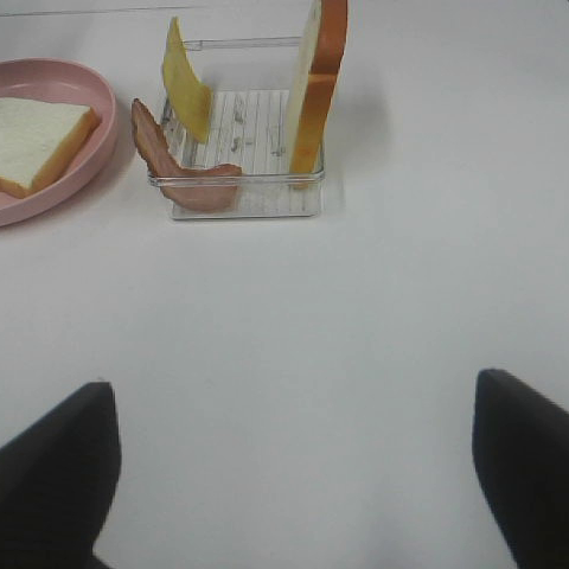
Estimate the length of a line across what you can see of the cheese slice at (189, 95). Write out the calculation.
Physical span ≈ 8.5 cm
Edges: (166, 44), (208, 136)
Span in the image = √((208 − 166)² + (136 − 44)²) = 101 px
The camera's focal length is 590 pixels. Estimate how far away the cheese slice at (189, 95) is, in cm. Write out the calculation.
Depth = focal length × physical span / span in the image = 590 × 8.5 / 101 = 49.7 cm
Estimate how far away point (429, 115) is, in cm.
54.4
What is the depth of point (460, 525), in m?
0.320
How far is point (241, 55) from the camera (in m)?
0.561
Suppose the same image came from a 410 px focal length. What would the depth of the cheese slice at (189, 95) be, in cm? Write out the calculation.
Depth = focal length × physical span / span in the image = 410 × 8.5 / 101 = 34.5 cm
